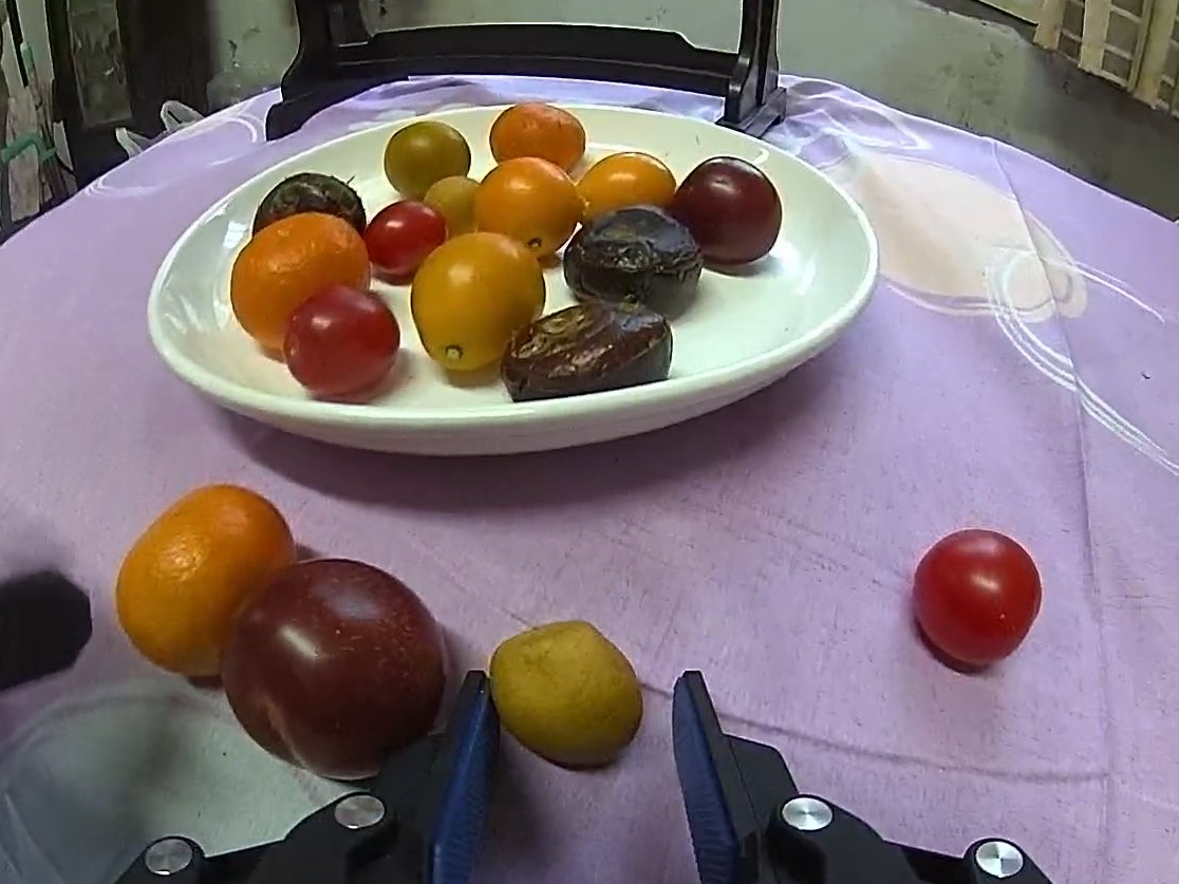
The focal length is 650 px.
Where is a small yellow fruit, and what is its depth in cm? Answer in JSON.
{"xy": [567, 692], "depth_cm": 10.7}
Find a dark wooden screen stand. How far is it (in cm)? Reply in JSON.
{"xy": [522, 34], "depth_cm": 34.8}
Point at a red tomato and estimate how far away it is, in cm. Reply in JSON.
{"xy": [976, 595], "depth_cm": 11.9}
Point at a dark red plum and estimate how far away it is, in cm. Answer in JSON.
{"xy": [333, 665], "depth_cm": 9.4}
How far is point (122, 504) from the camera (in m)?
0.160
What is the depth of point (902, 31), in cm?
64.0
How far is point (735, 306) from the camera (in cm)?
20.4
